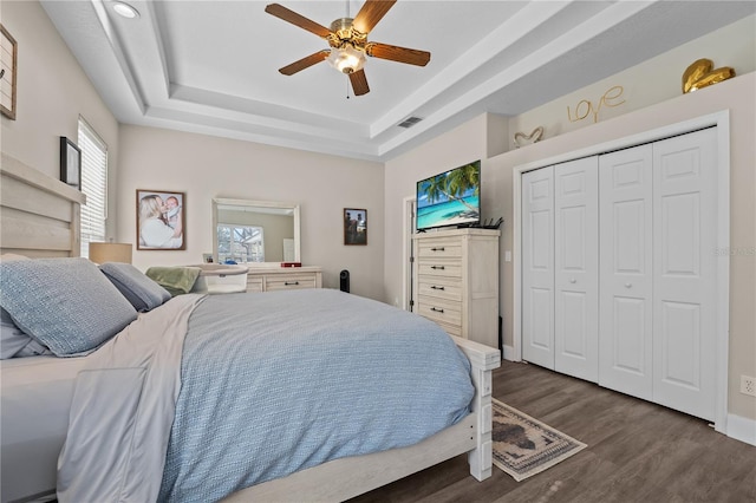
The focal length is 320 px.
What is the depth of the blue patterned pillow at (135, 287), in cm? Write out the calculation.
Edges: (109, 262), (152, 309)
True size ≈ 35.6 cm
Size in the image = √((152 − 109)² + (309 − 262)²) = 64 px
Distance = focal length × true size / size in the image = 320 × 35.6 / 64 = 178.0 cm
